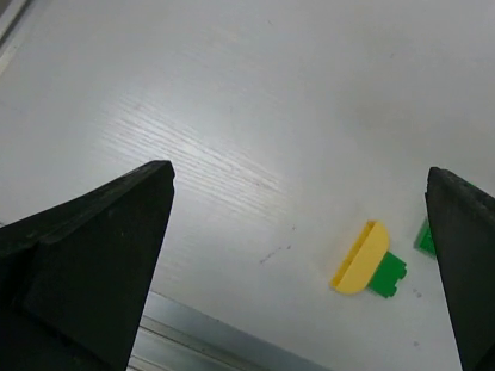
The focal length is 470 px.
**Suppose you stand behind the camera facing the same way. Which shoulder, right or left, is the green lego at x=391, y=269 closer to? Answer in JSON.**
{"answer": "right"}

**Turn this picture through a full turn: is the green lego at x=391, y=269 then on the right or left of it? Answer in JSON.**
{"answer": "right"}

